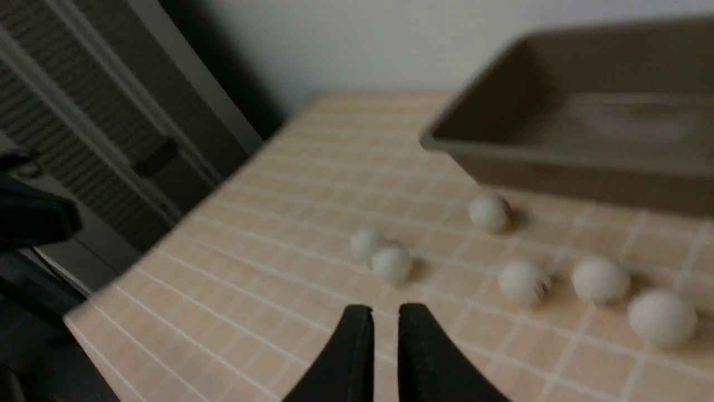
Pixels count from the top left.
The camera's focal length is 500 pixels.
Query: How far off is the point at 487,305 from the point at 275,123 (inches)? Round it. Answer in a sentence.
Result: A string stretched from the point at 275,123 to the point at 487,305 would measure 35 in.
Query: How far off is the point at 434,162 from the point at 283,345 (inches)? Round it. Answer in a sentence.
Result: A string stretched from the point at 283,345 to the point at 434,162 would measure 11 in.
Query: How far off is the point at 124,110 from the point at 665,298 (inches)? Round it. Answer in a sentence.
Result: A string stretched from the point at 665,298 to the point at 124,110 would measure 37 in.
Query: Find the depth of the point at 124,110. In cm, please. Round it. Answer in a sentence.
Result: The distance between the lens and the point at 124,110 is 95 cm.
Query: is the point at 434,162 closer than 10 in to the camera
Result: No.
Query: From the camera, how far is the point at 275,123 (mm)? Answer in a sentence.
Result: Along the camera's viewing axis, the point at 275,123 is 1223 mm out.
